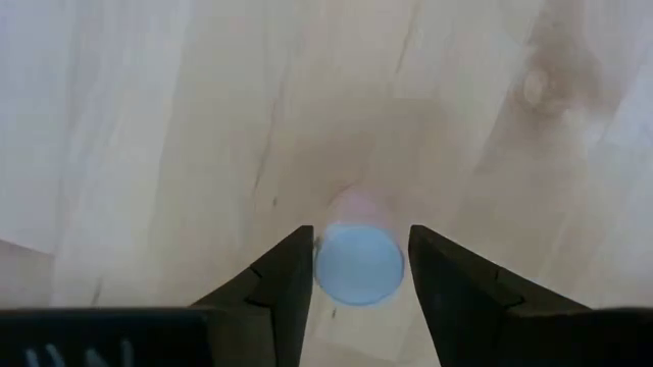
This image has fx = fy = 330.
> I want to know the distance between the gripper fingertips and the round white cap at pixel column 358, row 263. Roughly is fine.
17 millimetres.
